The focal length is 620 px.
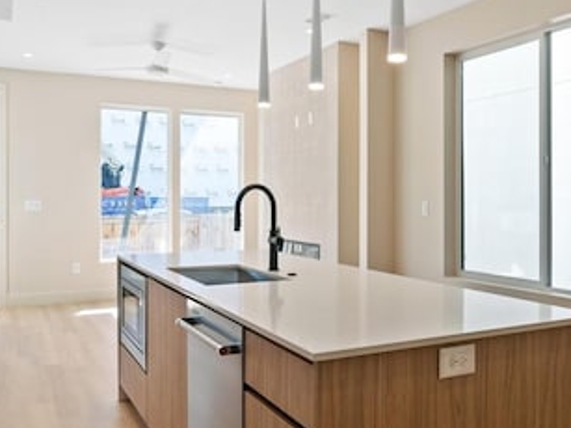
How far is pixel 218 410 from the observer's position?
2.16 meters

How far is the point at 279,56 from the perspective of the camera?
253 inches

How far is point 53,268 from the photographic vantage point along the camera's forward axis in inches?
286

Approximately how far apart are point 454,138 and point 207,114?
3.96 m

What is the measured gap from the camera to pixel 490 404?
5.88 ft

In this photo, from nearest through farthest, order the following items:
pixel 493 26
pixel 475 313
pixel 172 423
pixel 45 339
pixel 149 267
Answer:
pixel 475 313 < pixel 172 423 < pixel 149 267 < pixel 493 26 < pixel 45 339

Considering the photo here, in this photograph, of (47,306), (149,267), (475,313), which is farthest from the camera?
(47,306)

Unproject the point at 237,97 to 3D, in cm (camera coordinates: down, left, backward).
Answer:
(-154, 62, -816)

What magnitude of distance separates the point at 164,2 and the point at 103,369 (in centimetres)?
274

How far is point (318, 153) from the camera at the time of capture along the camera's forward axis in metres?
6.09

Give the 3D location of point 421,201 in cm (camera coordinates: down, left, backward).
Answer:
(-11, -115, -517)

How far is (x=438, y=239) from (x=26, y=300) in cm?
470

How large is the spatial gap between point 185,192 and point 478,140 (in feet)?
13.8

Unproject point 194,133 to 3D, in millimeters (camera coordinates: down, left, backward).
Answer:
(-1047, 1156, -8002)

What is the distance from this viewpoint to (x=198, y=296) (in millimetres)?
2319

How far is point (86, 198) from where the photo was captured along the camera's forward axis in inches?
291

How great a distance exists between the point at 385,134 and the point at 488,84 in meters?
1.08

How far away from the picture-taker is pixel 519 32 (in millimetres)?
4218

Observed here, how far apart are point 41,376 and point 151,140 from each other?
12.9 feet

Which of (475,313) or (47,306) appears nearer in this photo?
(475,313)

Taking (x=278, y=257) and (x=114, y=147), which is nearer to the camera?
(x=278, y=257)

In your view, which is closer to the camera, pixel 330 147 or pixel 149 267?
pixel 149 267

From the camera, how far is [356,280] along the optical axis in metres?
2.78
